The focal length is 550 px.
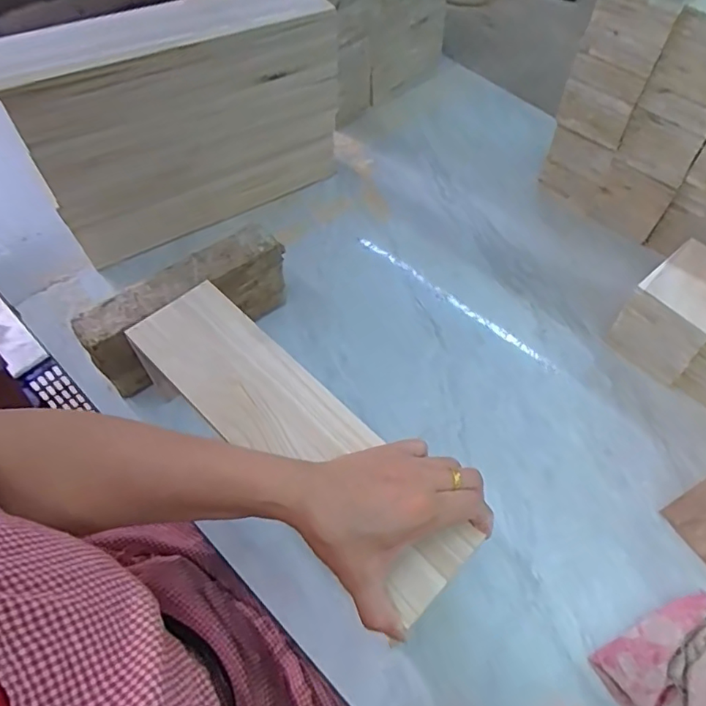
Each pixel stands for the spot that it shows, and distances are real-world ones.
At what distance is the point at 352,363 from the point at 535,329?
222 mm

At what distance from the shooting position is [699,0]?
1.744 feet

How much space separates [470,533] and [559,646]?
6.57 inches

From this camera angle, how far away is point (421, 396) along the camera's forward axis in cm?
59.3

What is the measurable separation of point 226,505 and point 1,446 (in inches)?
5.57

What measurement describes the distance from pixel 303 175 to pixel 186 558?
496 mm

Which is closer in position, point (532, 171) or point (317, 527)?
point (317, 527)

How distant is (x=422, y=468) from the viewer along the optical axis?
395mm

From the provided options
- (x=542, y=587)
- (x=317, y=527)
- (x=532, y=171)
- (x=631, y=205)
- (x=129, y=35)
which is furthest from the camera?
(x=532, y=171)

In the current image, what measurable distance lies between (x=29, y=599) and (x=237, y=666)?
28.4 centimetres

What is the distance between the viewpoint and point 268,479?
363 mm

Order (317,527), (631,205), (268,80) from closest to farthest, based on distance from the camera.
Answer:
(317,527) → (268,80) → (631,205)

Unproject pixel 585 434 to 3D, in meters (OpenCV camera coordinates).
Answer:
(0.252, 0.088, 0.574)

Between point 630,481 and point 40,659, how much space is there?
51.6cm

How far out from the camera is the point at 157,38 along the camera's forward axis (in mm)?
541

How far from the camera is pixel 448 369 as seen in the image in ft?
2.000

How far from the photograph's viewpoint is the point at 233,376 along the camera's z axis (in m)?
0.479

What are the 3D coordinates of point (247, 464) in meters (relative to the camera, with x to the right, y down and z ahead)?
(-0.068, 0.073, 0.366)

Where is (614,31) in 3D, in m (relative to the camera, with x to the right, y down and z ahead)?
(0.286, -0.351, 0.580)

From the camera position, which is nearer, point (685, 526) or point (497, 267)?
point (685, 526)

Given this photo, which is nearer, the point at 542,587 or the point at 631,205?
the point at 542,587

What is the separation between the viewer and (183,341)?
499 mm

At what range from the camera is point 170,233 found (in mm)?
700
